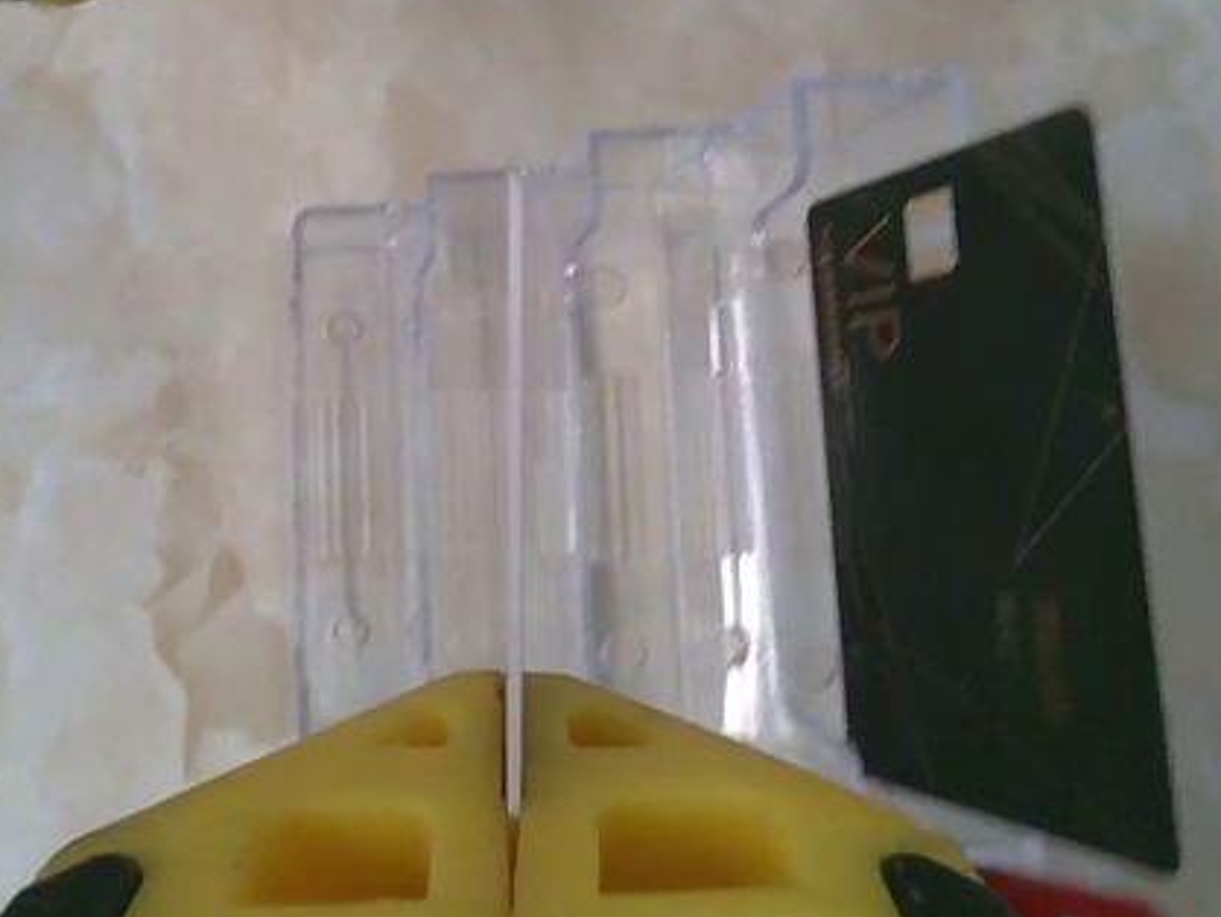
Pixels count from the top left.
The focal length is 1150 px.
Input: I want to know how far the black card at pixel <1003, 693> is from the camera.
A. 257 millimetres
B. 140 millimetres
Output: B
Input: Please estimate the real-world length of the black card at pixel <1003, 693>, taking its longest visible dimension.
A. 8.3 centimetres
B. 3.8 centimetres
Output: A
